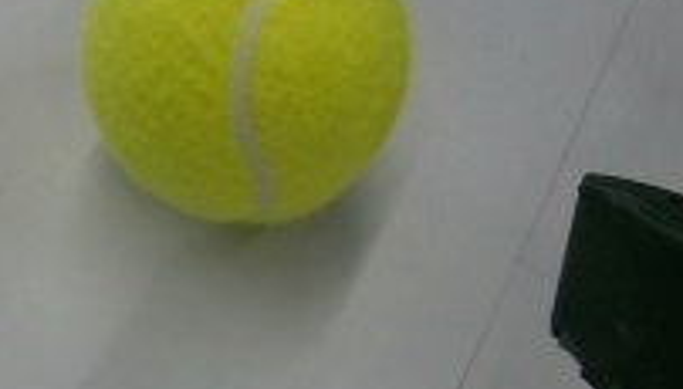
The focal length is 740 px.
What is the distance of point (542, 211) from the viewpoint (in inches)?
7.84

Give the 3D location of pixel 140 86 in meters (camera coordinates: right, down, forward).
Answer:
(-0.035, -0.019, 0.128)

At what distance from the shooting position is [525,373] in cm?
16.8

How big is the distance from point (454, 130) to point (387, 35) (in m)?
0.073

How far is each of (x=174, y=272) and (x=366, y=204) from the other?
52mm

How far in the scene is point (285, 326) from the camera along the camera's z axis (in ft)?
0.515

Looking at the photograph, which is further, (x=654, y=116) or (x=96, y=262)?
(x=654, y=116)

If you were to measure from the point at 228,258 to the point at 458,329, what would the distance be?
54mm

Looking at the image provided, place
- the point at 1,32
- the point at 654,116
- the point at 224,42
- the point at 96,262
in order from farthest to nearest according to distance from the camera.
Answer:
1. the point at 654,116
2. the point at 1,32
3. the point at 96,262
4. the point at 224,42

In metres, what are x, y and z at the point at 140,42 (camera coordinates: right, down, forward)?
(-0.035, -0.026, 0.127)

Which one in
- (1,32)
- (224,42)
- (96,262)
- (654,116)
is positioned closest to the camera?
(224,42)

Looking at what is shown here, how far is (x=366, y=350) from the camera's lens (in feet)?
0.523

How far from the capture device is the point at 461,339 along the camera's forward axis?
0.169 meters

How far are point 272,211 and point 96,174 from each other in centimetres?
4.8

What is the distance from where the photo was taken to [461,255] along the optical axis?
0.600ft

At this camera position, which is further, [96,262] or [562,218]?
[562,218]

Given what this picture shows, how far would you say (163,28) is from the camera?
0.125m

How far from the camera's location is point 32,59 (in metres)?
0.181

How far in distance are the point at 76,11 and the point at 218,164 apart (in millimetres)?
91

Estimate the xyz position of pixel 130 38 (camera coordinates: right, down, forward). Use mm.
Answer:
(-37, -27, 128)

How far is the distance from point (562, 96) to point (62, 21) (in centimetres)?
14.2

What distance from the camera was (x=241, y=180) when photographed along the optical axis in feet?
0.443
